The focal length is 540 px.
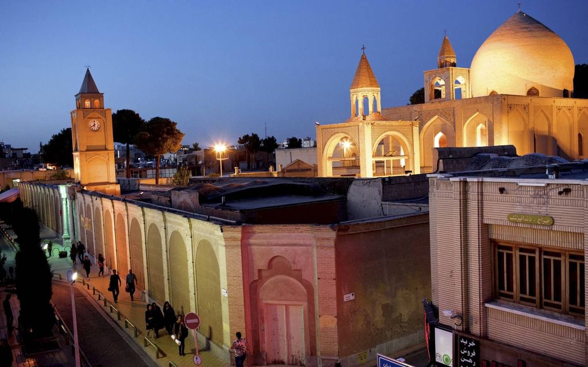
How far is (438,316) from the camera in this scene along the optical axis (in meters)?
10.3

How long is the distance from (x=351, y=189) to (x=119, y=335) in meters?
9.23

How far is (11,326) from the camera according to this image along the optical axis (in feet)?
60.5

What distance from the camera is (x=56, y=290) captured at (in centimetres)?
2348

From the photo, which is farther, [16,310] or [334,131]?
[334,131]

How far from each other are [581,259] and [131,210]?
17327 mm

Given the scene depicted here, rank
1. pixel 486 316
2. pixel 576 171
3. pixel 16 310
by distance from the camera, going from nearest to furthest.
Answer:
pixel 486 316
pixel 576 171
pixel 16 310

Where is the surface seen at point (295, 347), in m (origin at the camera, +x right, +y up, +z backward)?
(0.04, -4.14, -13.72)

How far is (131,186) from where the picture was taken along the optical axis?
139 ft

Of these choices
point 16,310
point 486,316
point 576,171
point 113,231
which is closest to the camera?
point 486,316

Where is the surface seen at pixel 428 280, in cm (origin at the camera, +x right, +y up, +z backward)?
(378, -275, -1532)

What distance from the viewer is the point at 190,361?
14680 millimetres

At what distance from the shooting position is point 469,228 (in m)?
9.59

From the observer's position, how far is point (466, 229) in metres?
9.65

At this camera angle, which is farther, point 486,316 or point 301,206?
point 301,206

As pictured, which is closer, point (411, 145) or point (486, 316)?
point (486, 316)

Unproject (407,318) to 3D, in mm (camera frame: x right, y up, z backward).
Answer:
(3103, -3692, -14789)

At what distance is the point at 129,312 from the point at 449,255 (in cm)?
1337

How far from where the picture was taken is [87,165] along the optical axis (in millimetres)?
34688

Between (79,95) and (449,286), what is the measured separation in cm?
3108

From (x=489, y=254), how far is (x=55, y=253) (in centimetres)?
2924

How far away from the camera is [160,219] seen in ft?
60.0

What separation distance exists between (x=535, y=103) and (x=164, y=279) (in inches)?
1153
